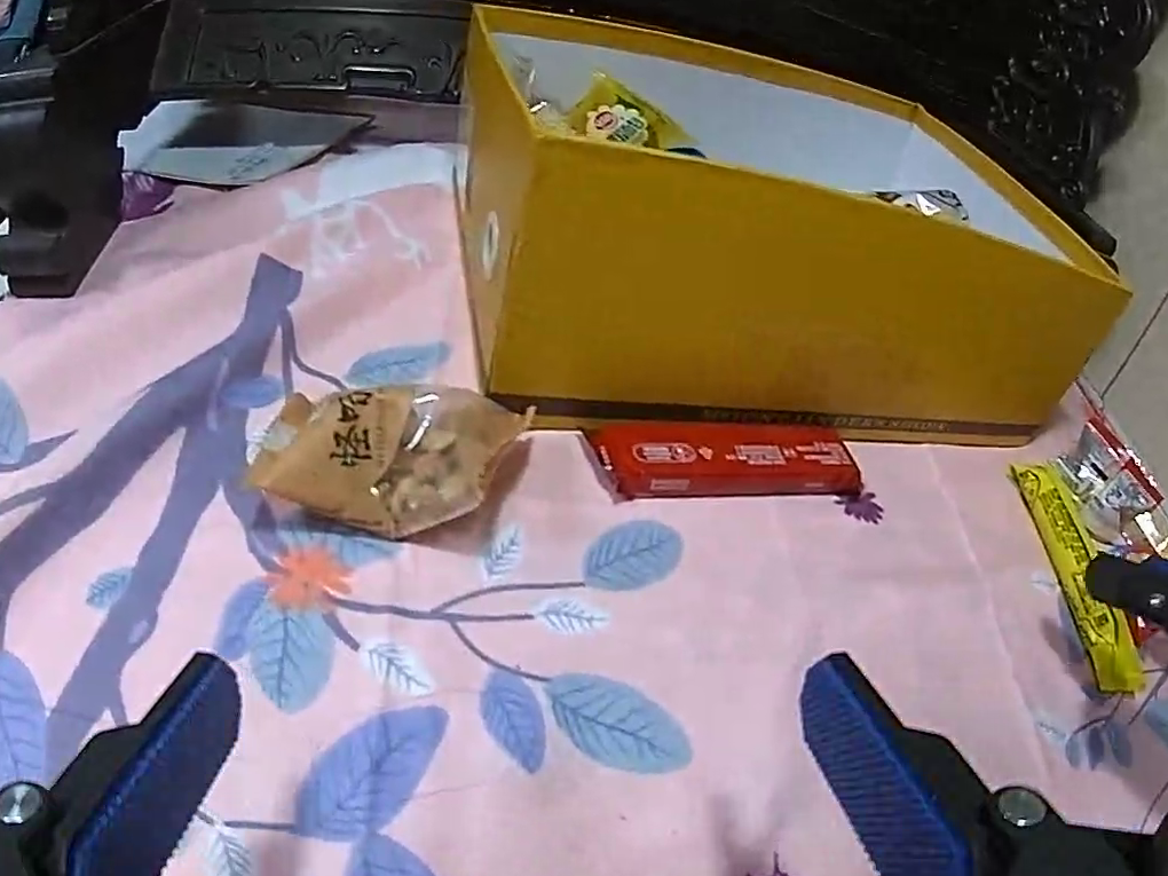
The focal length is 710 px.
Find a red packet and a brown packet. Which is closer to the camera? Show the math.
Red packet: pixel (647, 460), depth: about 25.8 cm
Brown packet: pixel (387, 460), depth: about 21.9 cm
Comparison: 21.9 < 25.8
Closer to the camera: brown packet
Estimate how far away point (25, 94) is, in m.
0.229
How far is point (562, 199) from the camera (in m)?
0.205
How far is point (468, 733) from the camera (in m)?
0.188
